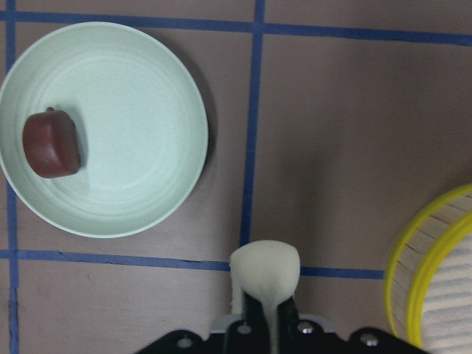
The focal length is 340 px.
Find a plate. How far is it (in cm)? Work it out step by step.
Position in the image: (130, 97)
Edges: (103, 22), (103, 237)
Span in pixels = 237 − 22 = 215 px
Physical span ≈ 19.7 cm
Depth = focal length × physical span / span in pixels = 340 × 19.7 / 215 = 31.2 cm
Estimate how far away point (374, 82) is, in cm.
32.9
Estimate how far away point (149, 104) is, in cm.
33.1
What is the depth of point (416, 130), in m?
0.33
